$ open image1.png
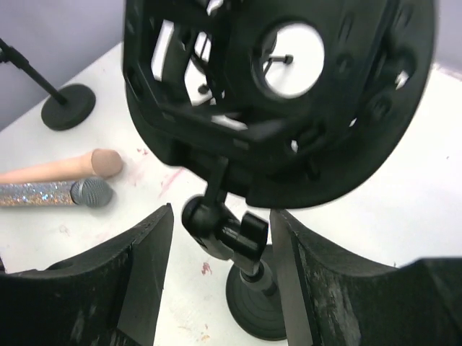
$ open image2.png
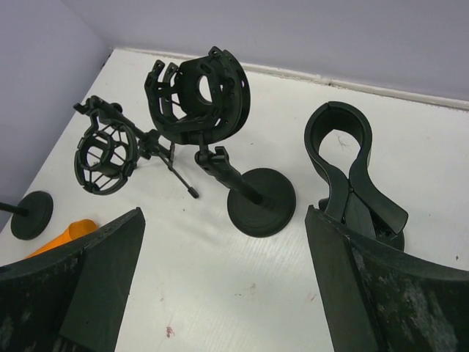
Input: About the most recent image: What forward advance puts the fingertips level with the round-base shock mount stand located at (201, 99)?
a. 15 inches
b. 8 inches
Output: b
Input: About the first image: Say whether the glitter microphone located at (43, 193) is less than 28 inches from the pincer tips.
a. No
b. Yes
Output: b
